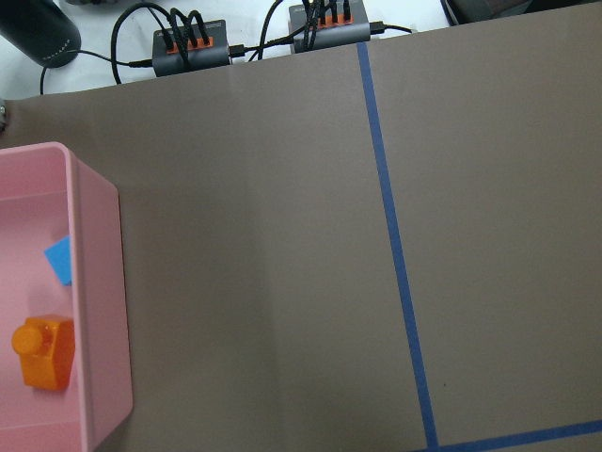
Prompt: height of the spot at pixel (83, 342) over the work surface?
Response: Its height is 9.7 cm.

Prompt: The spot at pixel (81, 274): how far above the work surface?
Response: It's 9.3 cm up.

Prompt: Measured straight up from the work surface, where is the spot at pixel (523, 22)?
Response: Its height is 0.0 cm.

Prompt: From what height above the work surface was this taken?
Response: It's 41.9 cm up.

